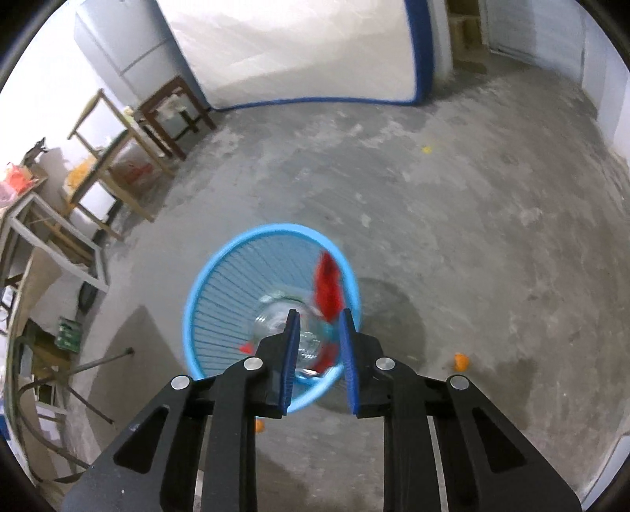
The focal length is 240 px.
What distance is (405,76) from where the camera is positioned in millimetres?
608

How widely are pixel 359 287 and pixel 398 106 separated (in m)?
0.697

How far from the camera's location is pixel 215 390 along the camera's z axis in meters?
0.066

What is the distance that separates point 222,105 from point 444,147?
1.387m

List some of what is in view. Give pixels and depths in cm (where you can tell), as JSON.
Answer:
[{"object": "bare concrete floor", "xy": [452, 221], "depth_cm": 46.6}, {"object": "red wrapper", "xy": [327, 282]}]

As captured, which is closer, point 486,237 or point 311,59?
point 486,237

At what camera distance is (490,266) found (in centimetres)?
39.4

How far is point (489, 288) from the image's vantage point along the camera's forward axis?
37.6 cm

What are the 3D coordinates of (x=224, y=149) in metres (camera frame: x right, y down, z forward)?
(-0.447, -0.504, 0.965)

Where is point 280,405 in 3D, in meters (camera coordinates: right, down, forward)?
(-0.013, 0.045, 0.065)

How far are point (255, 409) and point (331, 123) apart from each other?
897 millimetres

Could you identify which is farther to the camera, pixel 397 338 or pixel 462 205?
pixel 462 205

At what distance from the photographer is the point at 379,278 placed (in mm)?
461

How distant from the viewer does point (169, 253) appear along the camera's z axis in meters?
0.738

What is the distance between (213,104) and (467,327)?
1.799 meters

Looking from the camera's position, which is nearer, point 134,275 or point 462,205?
point 462,205

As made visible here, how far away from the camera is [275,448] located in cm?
35.2

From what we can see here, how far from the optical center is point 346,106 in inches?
32.09
